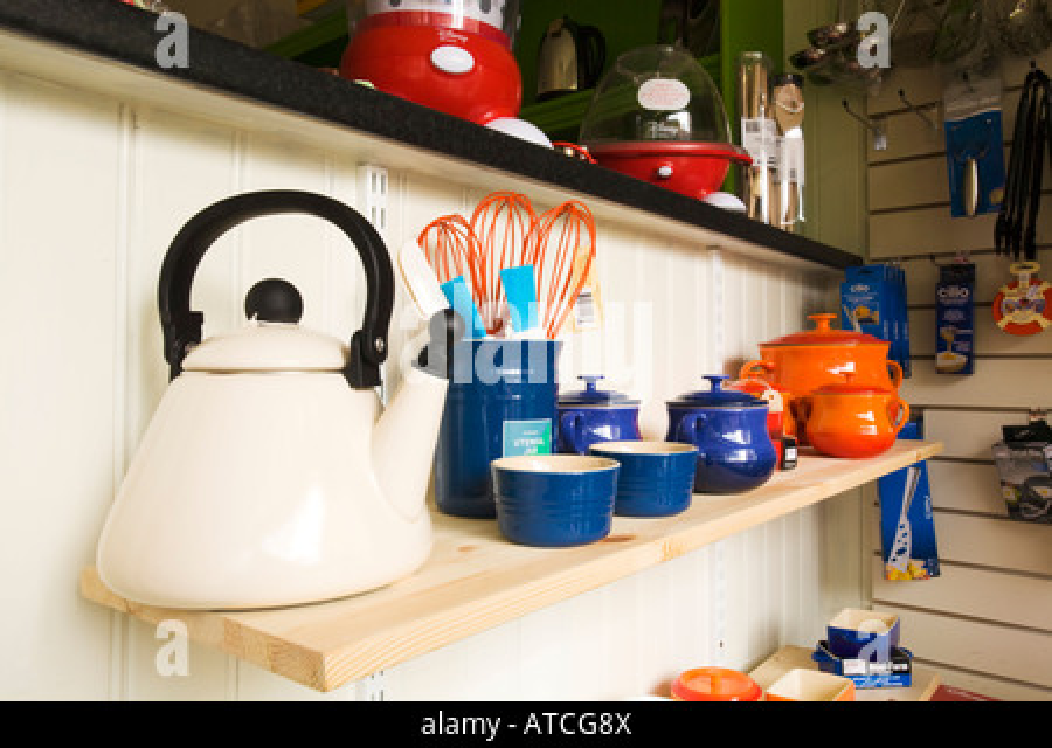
Okay, and how long is the white enamel kettle at (274, 440)?

25.2 centimetres

Ranking the orange-handled whisk at (501, 248) and the white enamel kettle at (274, 440) by distance from the camera, which comes out farther?

the orange-handled whisk

Checking: how far is the orange-handled whisk at (501, 248) from the white enamel kettle at (274, 440)?

41.2 centimetres

